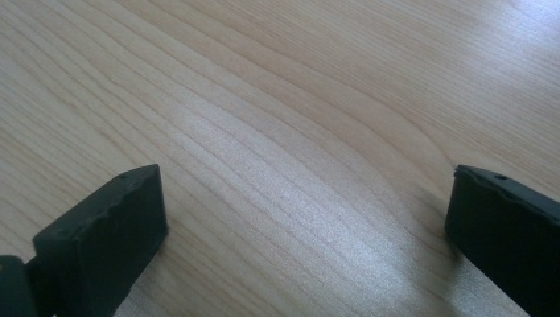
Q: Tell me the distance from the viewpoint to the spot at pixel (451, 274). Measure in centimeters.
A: Approx. 9.1cm
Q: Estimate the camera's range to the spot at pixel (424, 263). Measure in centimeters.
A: Approx. 9.3cm
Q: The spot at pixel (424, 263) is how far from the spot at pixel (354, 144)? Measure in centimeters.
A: Approx. 4.7cm
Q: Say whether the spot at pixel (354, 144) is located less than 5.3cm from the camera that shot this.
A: No
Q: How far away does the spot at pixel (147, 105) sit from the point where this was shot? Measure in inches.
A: Approx. 4.7in
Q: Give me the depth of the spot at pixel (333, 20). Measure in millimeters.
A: Approx. 142mm
